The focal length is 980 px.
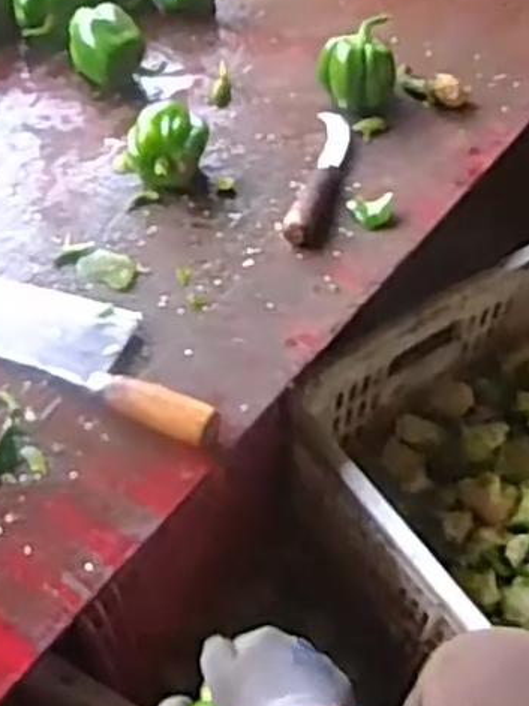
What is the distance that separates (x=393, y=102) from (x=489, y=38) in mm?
383

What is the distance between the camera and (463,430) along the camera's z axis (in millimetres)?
997

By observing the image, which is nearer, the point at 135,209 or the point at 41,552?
the point at 41,552

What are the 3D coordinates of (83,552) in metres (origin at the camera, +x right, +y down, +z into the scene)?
(-0.125, 0.138, 0.676)

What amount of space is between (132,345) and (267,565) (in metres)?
0.262

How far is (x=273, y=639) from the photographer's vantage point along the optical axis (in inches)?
26.38

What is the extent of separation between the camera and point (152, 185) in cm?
86.7

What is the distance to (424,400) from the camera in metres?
1.004

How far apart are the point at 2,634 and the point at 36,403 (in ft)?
0.610

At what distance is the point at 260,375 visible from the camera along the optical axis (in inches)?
30.48

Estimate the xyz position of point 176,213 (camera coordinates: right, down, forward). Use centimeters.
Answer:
(-7.9, -12.4, 89.1)

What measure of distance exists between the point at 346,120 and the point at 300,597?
1.472ft

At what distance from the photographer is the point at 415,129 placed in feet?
3.191

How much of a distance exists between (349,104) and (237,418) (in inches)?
14.21

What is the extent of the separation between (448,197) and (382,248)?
99 millimetres

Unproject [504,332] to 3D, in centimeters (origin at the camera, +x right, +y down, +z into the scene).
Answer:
(23.9, -2.0, 98.3)

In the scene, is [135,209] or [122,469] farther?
[135,209]

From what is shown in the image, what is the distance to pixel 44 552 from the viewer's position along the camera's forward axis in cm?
67.6

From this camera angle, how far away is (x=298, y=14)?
1275mm

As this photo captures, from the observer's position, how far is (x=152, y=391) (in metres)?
0.725
